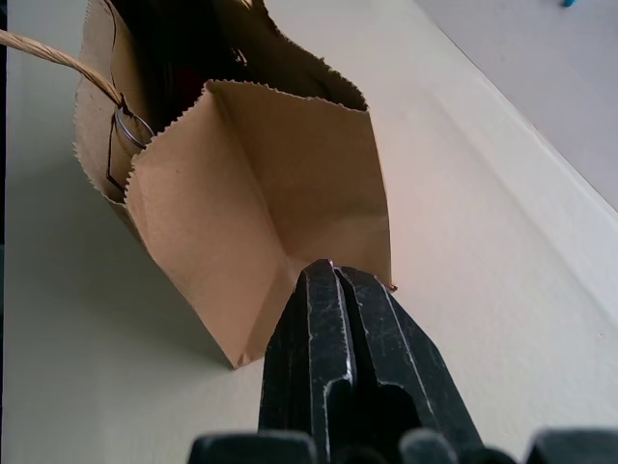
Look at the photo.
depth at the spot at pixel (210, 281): 14.8 centimeters
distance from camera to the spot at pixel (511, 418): 16.6 centimeters
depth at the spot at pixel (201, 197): 13.3 centimeters
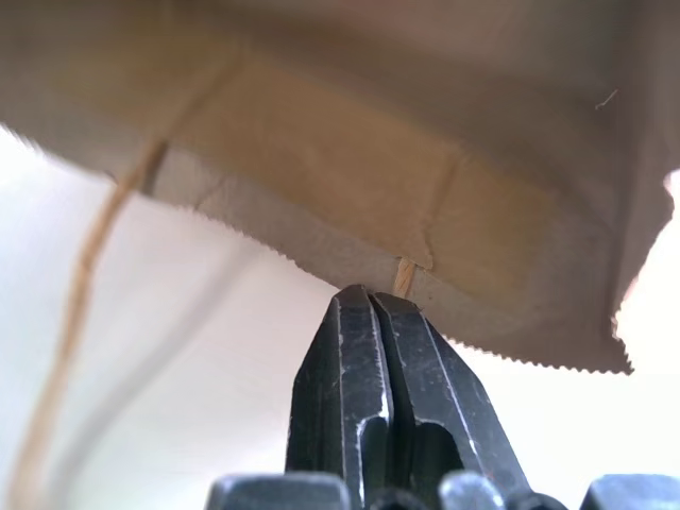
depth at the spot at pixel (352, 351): 6.7 centimeters
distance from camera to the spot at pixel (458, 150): 12.8 centimeters
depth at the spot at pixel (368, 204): 11.9 centimeters
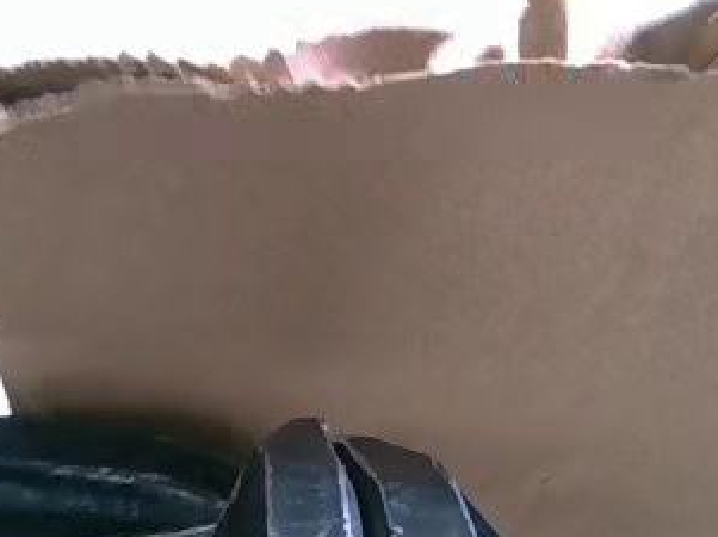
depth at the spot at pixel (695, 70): 8.6 centimeters
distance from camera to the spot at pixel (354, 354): 10.1 centimeters
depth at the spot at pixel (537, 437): 10.7 centimeters
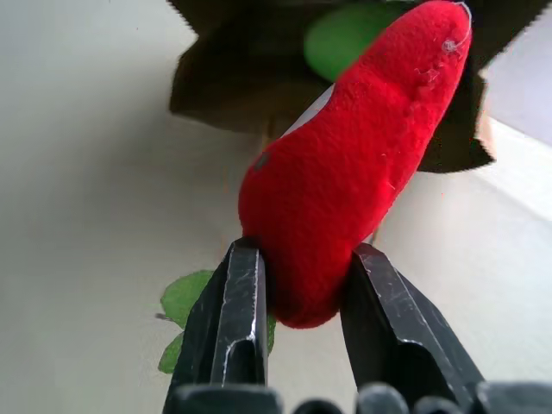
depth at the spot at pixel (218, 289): 6.7 centimeters
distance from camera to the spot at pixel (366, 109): 8.4 centimeters
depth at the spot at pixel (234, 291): 6.6 centimeters
